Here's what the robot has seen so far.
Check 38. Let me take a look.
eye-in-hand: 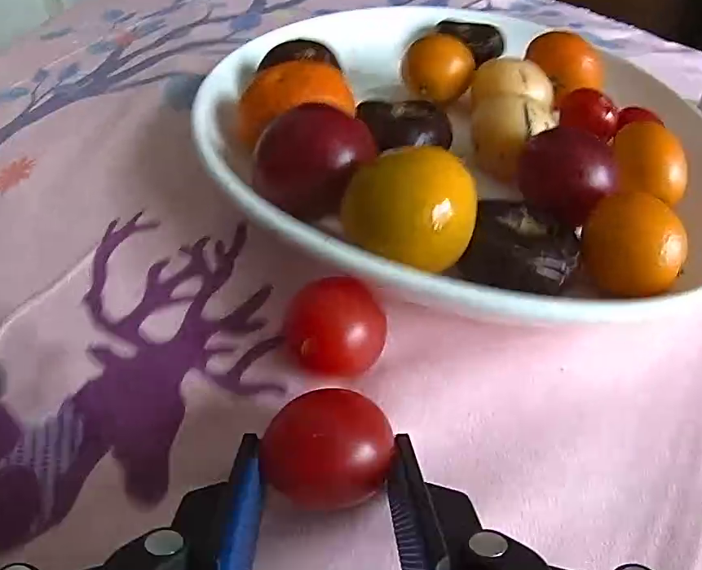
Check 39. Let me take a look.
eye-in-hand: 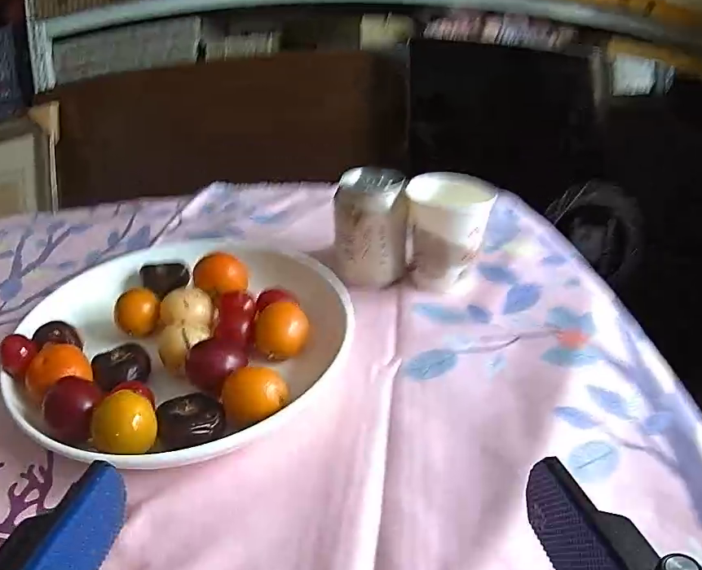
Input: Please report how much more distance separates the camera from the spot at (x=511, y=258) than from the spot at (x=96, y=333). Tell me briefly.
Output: 96 mm.
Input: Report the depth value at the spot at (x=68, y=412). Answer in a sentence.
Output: I'd say 242 mm.
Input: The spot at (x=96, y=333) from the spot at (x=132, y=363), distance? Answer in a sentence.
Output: I'd say 87 mm.
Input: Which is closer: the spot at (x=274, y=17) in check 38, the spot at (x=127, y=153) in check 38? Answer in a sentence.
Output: Pretty sure it's the spot at (x=127, y=153) in check 38.
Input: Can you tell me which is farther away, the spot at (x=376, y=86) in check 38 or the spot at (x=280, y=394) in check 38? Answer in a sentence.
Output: The spot at (x=376, y=86) in check 38 sits farther back.
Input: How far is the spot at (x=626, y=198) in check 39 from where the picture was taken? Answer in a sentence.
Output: I'd say 1124 mm.
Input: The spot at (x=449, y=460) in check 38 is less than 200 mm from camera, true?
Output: Yep.
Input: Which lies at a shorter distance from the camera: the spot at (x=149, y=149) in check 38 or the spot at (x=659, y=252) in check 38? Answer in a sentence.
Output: That's the spot at (x=659, y=252) in check 38.
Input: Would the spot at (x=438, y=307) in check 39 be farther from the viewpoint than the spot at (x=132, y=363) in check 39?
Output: Yep.
